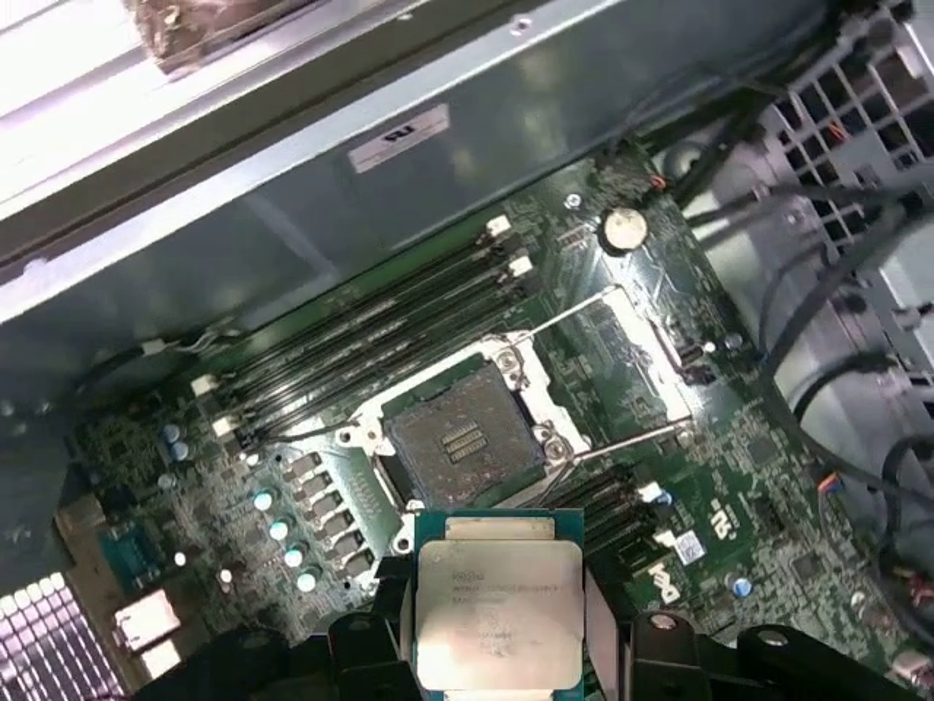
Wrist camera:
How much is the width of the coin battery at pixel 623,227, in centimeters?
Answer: 2.4 cm
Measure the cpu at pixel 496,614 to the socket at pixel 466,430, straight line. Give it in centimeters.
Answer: 12.8 cm
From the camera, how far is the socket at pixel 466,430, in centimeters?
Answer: 26.8 cm
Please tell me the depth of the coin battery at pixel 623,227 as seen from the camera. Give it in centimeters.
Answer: 27.1 cm
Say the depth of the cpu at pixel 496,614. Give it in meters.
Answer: 0.144 m
